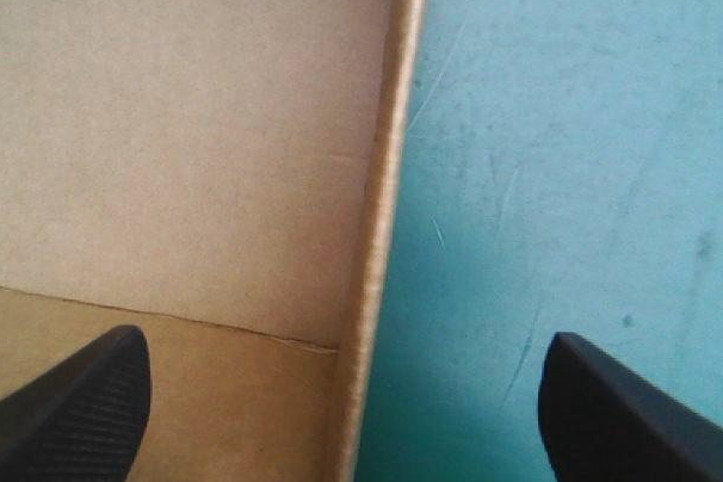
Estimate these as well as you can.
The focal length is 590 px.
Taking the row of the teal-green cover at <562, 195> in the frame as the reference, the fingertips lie below it.
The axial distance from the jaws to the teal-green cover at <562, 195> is 10.1 cm.
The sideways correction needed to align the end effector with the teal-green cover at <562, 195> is 7.9 cm to the right.
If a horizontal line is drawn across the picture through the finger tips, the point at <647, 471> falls below it.
